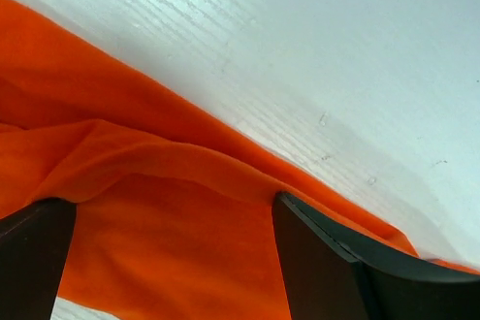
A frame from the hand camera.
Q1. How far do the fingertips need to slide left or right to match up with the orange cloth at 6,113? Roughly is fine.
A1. Roughly 0.07 metres to the left for the orange cloth at 6,113.

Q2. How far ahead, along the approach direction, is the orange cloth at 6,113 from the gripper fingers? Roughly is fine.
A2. 0.03 metres forward.

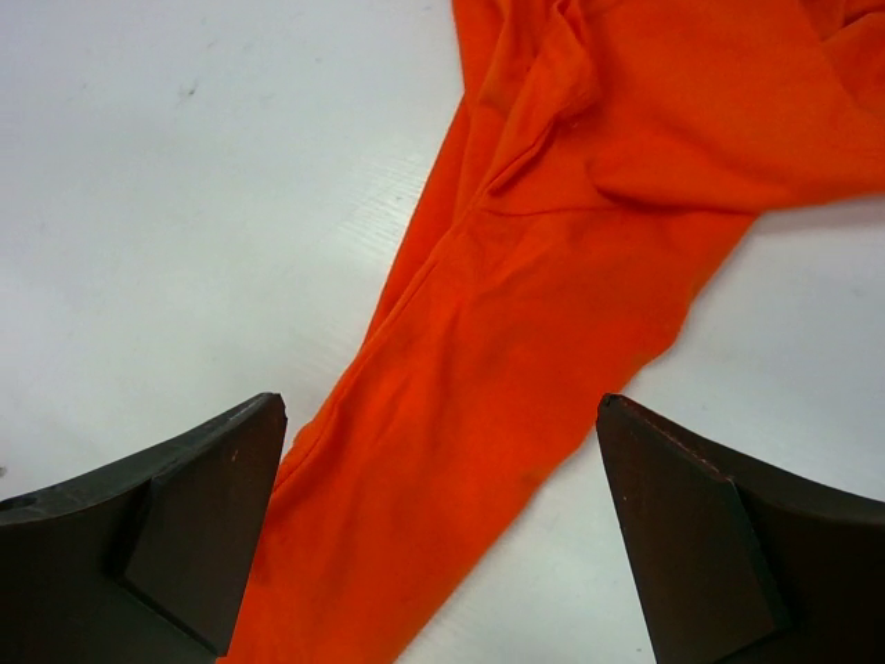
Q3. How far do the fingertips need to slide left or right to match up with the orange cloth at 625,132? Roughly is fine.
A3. Roughly 0.09 metres to the right for the orange cloth at 625,132.

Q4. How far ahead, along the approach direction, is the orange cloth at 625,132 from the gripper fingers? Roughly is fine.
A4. 0.15 metres forward.

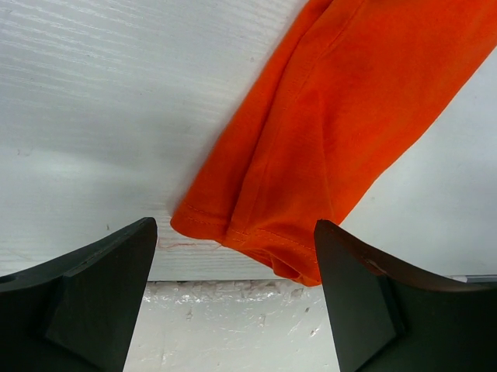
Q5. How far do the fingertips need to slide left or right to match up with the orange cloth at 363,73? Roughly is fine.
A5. Roughly 0.07 metres to the right for the orange cloth at 363,73.

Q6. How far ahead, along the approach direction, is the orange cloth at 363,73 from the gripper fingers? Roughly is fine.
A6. 0.07 metres forward.

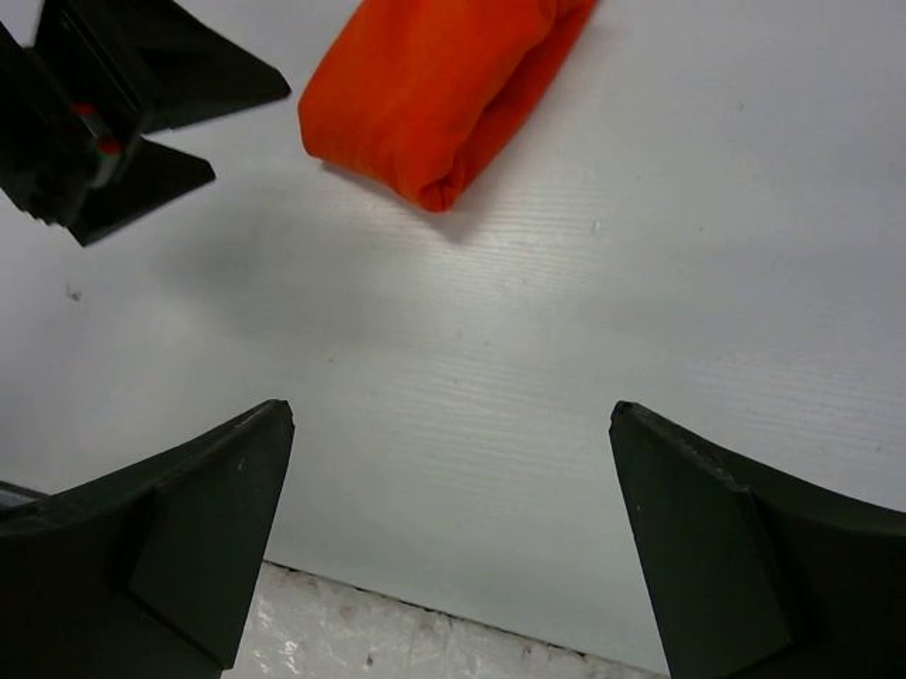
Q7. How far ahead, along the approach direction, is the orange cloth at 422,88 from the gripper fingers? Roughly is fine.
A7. 0.20 metres forward.

